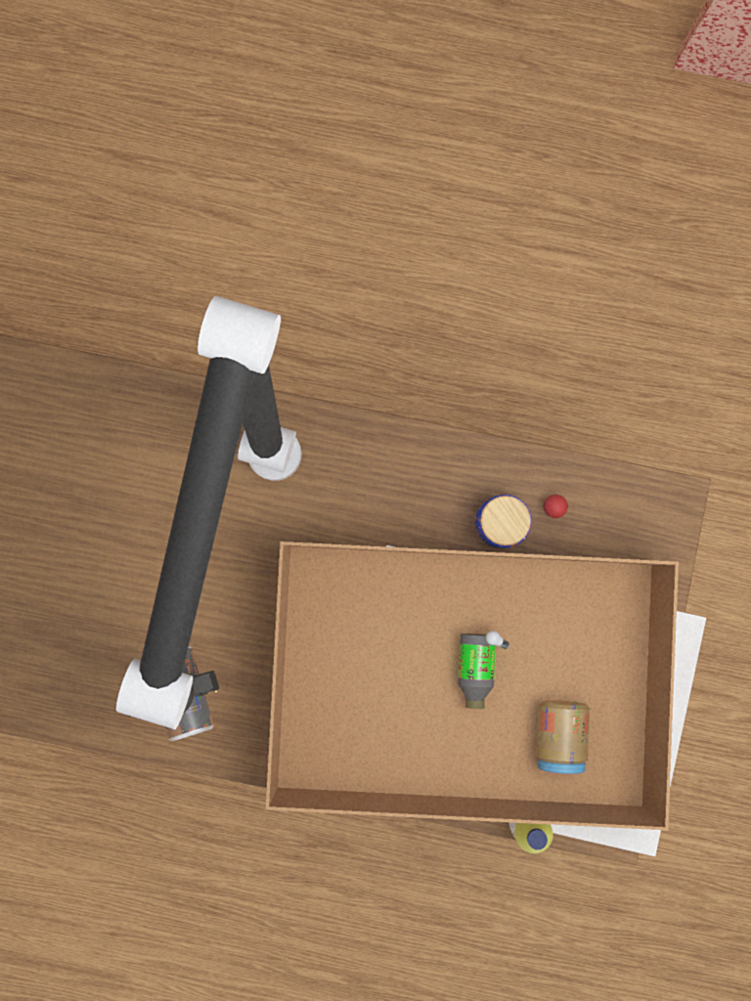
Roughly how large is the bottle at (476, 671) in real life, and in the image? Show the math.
Real span: about 11.8 cm
Edges: (475, 708), (478, 635)
Span in the image = sqrt((478 - 475)^2 + (708 - 635)^2) = 73 px
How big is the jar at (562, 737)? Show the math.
Real span: about 11.1 cm
Edges: (561, 772), (564, 701)
Span in the image = sqrt((564 - 561)^2 + (772 - 701)^2) = 71 px
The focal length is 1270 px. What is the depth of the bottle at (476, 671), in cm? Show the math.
Depth = focal length * real span / span in the image = 1270 * 11.8 / 73 = 205.3 cm
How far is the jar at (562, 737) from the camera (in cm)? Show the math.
Depth = focal length * real span / span in the image = 1270 * 11.1 / 71 = 198.5 cm
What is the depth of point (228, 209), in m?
2.98
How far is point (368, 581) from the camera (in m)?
2.08
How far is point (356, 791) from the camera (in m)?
2.06
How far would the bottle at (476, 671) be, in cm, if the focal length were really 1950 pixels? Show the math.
Depth = focal length * real span / span in the image = 1950 * 11.8 / 73 = 315.2 cm
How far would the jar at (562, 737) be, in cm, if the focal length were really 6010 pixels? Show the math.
Depth = focal length * real span / span in the image = 6010 * 11.1 / 71 = 939.6 cm
